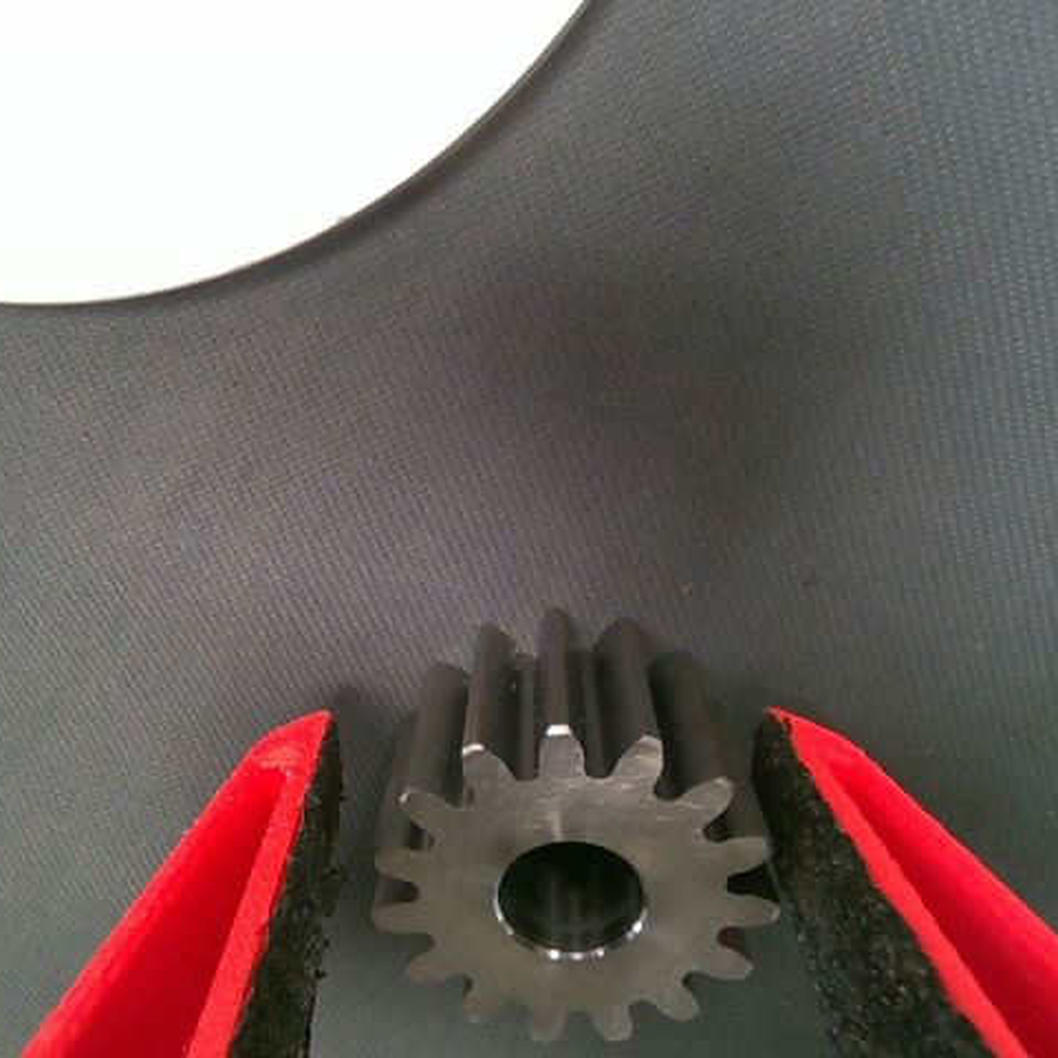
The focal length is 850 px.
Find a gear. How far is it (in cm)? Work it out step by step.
Position in the image: (558, 794)
Endpoints: (380, 825), (757, 825)
Span in pixels = 757 - 380 = 377 px
Physical span ≈ 3.7 cm
Distance = focal length * physical span / span in pixels = 850 * 3.7 / 377 = 8.3 cm
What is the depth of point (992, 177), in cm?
7.9
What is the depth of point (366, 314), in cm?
8.7
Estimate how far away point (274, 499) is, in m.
0.096
